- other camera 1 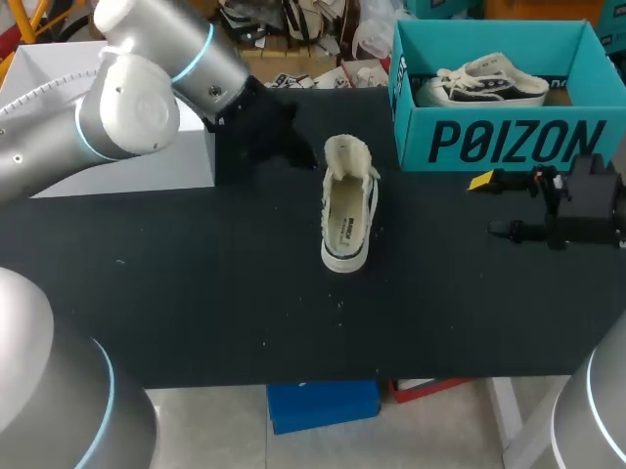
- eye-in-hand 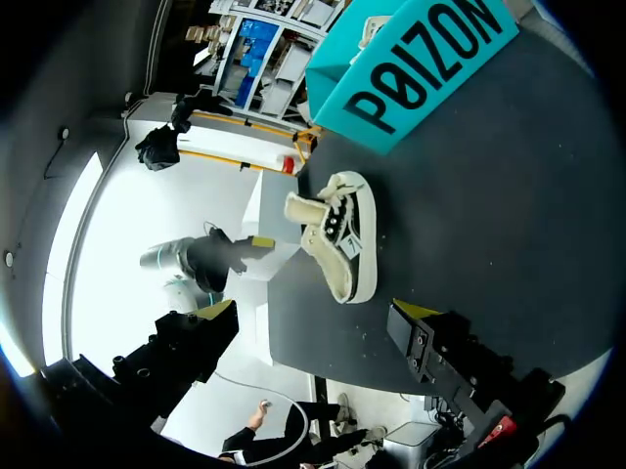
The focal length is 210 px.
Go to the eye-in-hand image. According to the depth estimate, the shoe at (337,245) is 0.332m from the camera.
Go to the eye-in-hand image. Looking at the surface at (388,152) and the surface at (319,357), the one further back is the surface at (319,357).
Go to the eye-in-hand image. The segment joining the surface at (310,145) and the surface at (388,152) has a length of 2.131m.
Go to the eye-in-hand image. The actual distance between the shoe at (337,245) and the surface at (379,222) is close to 0.088m.
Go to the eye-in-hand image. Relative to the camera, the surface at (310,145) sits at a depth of 2.283m.
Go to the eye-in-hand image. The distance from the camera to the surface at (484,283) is 0.170m.
